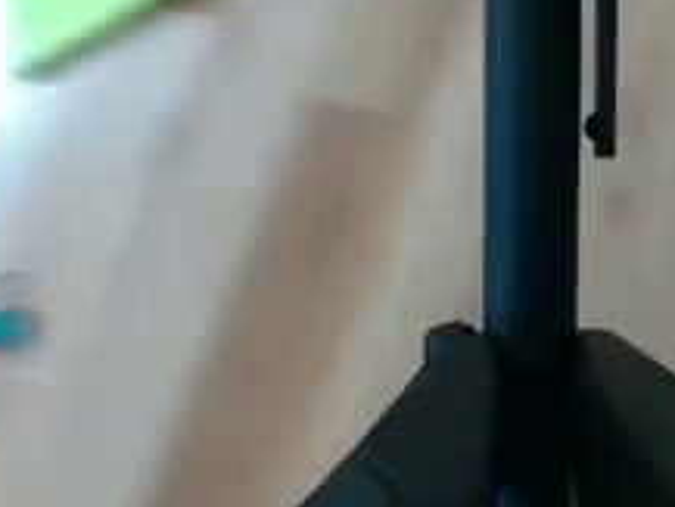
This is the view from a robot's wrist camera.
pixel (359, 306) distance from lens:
11.1 inches.
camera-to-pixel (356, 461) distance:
3.0 inches.
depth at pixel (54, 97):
13.8 inches.
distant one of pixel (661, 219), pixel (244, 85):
Pixel (244, 85).
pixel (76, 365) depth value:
12.4 inches.
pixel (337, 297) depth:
11.2 inches.
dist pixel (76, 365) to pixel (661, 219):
7.0 inches.
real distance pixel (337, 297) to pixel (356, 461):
8.3 inches.
